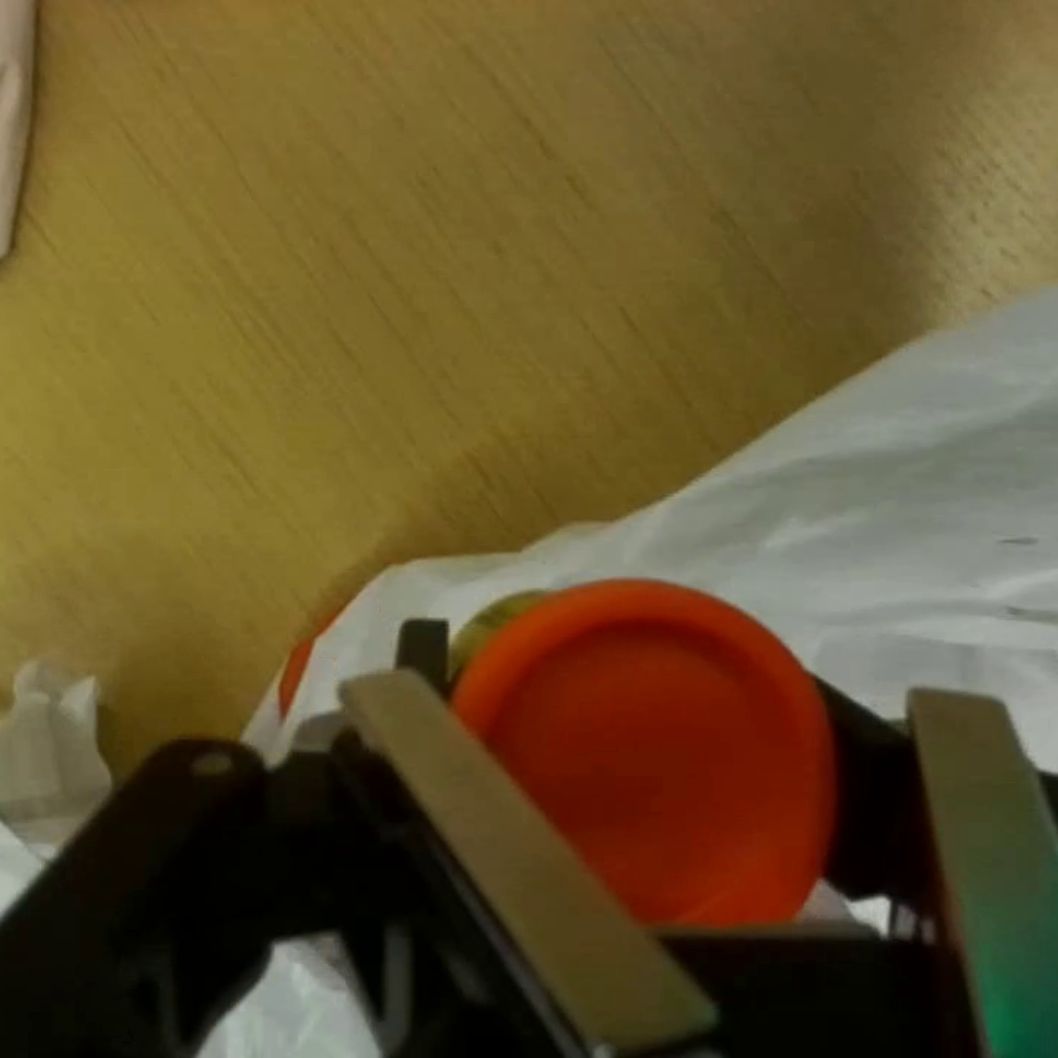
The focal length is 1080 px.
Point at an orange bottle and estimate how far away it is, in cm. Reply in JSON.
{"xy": [653, 750], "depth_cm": 12.8}
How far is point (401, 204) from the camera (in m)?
0.29
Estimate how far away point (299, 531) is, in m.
0.31
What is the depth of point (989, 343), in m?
0.20
